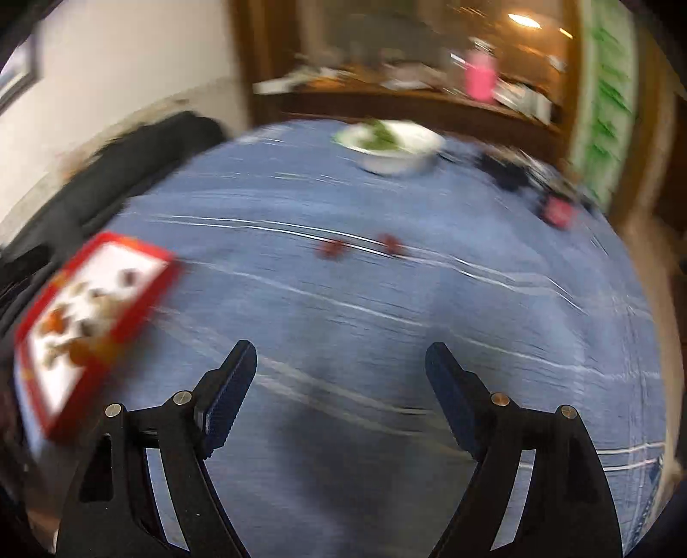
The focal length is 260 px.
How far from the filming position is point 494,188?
1.080 feet

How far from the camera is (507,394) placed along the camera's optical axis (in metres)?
0.142

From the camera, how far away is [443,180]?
1.143 ft

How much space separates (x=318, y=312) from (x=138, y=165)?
1275 mm

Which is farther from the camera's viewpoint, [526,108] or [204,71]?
[204,71]

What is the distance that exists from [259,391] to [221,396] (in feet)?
0.324

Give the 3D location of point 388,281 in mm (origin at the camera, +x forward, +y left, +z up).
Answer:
(224, -42, -1)

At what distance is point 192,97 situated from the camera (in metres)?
1.063

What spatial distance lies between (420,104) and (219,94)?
4.168ft

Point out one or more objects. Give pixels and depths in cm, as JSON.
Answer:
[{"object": "blue cloth desk", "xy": [387, 322], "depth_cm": 19.6}]

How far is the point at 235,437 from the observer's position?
0.141 metres

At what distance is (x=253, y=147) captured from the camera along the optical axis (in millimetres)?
524

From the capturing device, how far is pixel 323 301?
21.5 cm

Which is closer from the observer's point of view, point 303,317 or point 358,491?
point 358,491

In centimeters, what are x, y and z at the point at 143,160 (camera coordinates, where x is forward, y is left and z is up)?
(89.3, 92.5, 56.2)

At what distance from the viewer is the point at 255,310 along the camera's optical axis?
0.700 feet

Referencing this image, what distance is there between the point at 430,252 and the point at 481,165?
255mm

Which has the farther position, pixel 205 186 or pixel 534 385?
pixel 205 186
